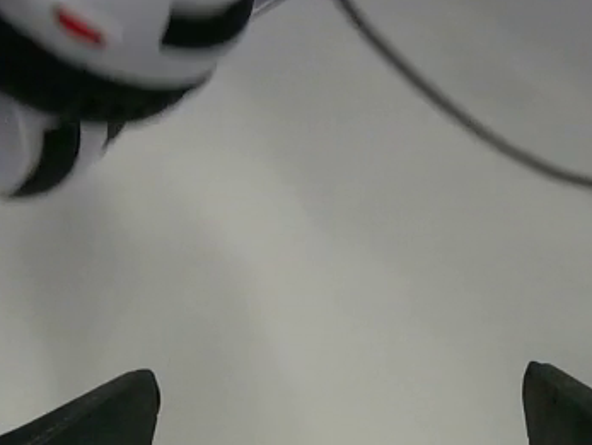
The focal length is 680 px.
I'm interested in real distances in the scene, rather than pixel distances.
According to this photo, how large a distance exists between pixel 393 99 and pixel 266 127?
0.11 metres

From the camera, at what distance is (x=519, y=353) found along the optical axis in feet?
1.34

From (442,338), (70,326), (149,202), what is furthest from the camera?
(149,202)

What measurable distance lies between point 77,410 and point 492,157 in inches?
17.41

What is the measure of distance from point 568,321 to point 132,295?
33.4 cm

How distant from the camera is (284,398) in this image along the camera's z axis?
44.9 centimetres

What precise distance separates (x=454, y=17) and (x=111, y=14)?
51.4 cm

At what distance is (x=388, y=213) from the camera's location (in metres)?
0.51

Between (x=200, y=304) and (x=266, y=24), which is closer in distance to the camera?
(x=200, y=304)

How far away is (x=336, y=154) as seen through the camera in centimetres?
56.5

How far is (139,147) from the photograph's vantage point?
0.66 meters

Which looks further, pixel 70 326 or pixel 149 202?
pixel 149 202

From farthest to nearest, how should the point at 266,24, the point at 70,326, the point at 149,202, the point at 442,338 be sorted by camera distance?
the point at 266,24, the point at 149,202, the point at 70,326, the point at 442,338

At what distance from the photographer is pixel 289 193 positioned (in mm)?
557

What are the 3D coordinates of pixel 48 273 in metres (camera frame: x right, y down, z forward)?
(-0.211, 0.045, 0.597)

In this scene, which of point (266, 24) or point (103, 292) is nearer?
point (103, 292)

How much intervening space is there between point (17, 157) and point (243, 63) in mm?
506

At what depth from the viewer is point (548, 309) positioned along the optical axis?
1.379ft

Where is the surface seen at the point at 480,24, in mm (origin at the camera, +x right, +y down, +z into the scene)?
(162, -173, 598)

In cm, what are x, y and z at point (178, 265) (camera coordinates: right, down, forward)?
(-9.3, 3.5, 55.3)

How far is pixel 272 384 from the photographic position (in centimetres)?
45.9

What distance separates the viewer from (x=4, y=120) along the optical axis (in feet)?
0.59

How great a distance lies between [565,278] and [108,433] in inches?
14.72
